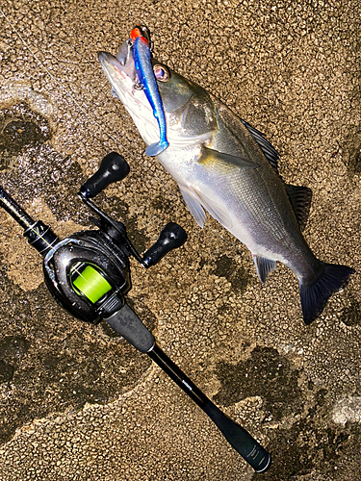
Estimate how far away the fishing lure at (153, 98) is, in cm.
35.6
